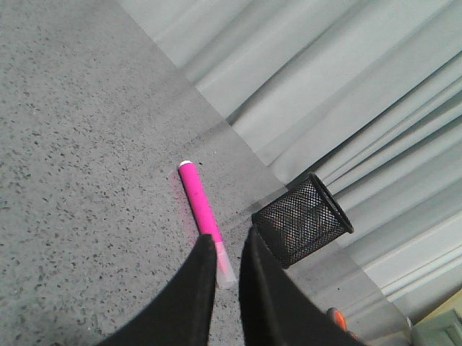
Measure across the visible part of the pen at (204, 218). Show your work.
Real size ≈ 12.7 cm
Edges: (184, 160), (229, 287)
Size in the image = √((229 − 184)² + (287 − 160)²) = 135 px
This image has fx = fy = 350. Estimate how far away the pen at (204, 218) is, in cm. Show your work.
Distance from the camera = focal length × real size / size in the image = 350 × 12.7 / 135 = 32.9 cm
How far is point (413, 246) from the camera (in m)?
0.992
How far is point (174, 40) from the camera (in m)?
0.586
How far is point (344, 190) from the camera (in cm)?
88.3
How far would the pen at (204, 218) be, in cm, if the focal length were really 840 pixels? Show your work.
Distance from the camera = focal length × real size / size in the image = 840 × 12.7 / 135 = 79.0 cm
